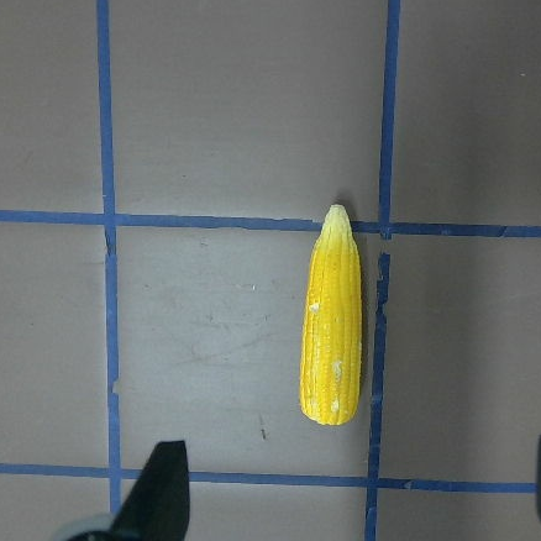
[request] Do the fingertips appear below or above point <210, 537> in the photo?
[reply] Above.
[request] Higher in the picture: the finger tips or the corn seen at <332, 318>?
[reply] The corn seen at <332, 318>.
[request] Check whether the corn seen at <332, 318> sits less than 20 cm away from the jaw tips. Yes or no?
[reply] No.
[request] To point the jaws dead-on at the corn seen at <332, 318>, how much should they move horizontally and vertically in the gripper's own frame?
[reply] Right by 0.1 cm, then down by 3.2 cm.
